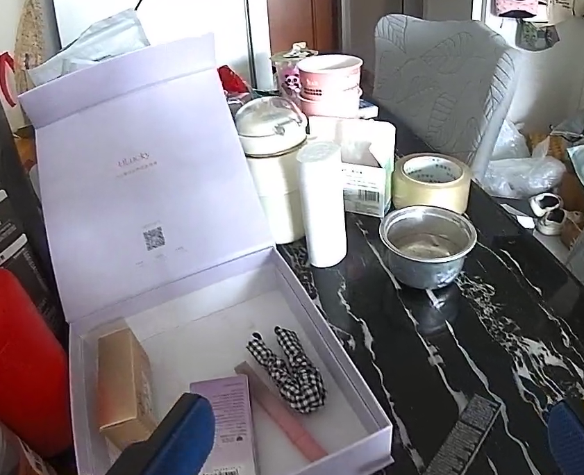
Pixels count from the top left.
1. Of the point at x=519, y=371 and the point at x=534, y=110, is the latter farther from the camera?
Yes
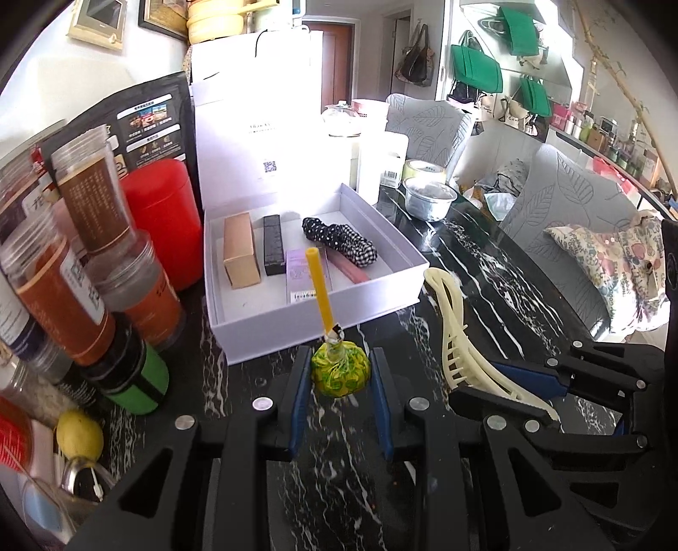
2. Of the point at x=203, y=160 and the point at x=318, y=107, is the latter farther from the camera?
Yes
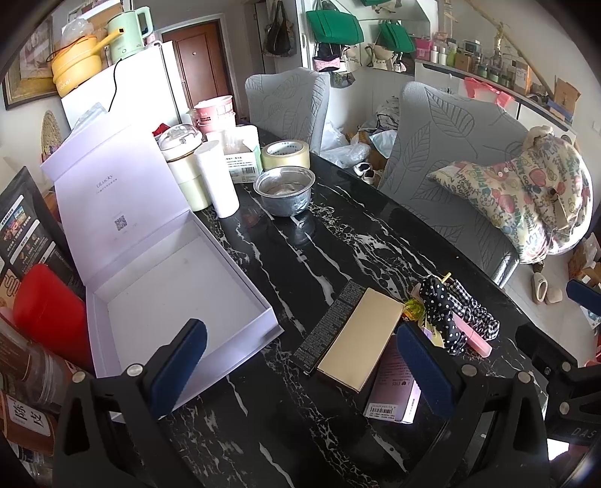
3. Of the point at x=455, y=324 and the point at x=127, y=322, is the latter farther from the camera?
Yes
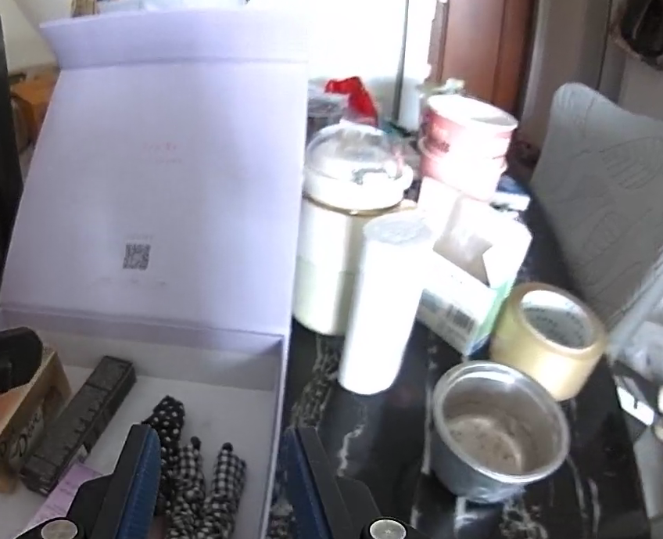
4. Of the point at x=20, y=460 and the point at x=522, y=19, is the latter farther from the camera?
Yes
